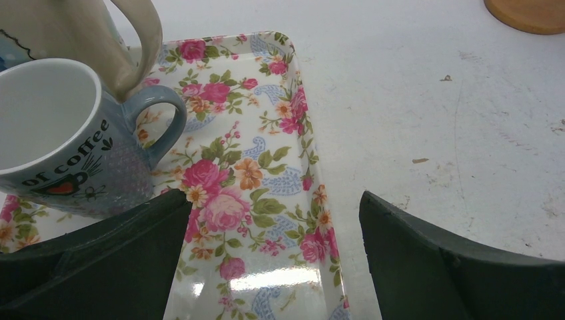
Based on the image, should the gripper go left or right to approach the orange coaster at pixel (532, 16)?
Right.
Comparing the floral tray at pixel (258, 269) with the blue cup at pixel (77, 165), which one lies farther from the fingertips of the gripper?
The blue cup.
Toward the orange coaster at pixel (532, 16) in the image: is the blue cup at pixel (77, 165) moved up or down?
Up.
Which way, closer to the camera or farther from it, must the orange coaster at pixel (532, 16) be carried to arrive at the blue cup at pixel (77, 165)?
Closer.
